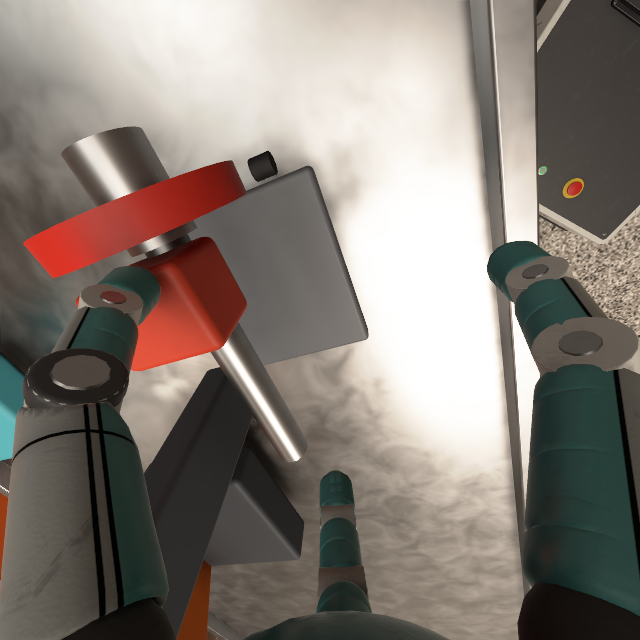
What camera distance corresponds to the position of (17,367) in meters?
0.397

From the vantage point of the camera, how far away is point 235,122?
0.258 metres

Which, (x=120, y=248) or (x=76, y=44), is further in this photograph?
(x=76, y=44)

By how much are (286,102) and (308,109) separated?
0.019m

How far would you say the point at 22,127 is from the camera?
0.898 feet

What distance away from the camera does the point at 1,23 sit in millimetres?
237

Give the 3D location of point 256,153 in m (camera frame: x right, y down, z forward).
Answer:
(-0.056, -0.148, 0.269)

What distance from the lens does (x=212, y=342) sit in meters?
0.136

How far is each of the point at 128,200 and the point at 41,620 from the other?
0.112 metres

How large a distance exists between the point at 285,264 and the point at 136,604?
0.264 metres

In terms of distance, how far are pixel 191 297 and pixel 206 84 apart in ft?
0.727

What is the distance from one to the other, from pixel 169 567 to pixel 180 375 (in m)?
0.293

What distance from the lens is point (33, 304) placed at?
14.77 inches

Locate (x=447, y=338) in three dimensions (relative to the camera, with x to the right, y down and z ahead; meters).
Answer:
(0.148, 0.022, 0.352)

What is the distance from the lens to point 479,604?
732 mm

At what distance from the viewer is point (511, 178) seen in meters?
0.235

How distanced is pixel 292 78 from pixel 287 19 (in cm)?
3.4

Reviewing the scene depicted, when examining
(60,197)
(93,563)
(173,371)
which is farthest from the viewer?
(173,371)

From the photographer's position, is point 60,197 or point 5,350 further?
point 5,350

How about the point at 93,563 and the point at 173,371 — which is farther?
the point at 173,371

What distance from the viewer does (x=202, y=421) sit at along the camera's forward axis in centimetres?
20.6

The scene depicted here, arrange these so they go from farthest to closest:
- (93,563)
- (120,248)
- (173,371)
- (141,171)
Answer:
1. (173,371)
2. (141,171)
3. (120,248)
4. (93,563)

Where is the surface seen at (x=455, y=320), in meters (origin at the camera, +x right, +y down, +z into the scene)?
(0.152, 0.001, 0.339)
